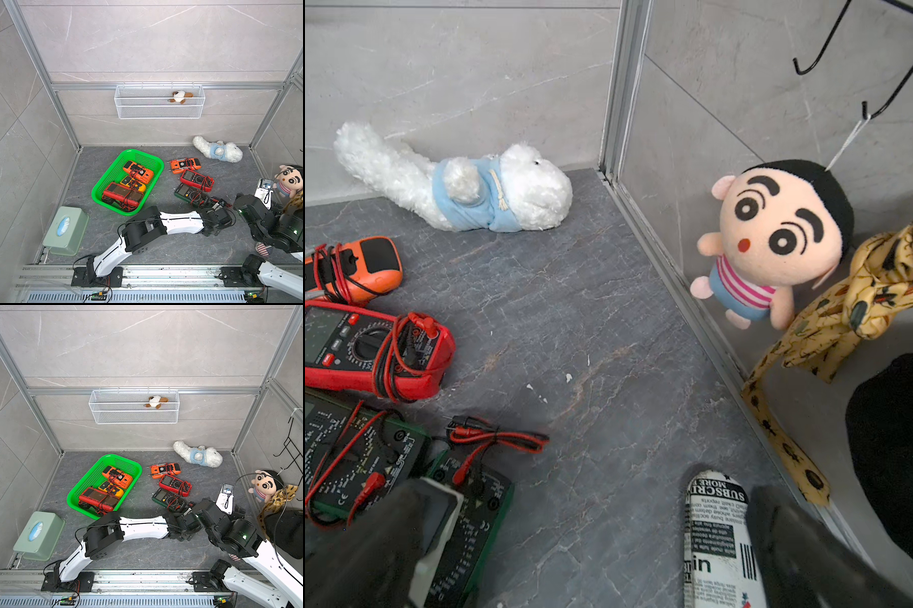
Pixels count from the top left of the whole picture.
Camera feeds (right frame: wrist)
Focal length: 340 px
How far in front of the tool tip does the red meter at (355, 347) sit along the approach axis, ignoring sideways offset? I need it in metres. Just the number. 0.228
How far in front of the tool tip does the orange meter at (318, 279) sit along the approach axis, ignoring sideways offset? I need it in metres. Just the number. 0.300
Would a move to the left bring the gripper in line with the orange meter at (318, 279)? Yep.
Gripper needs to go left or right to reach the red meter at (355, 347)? left
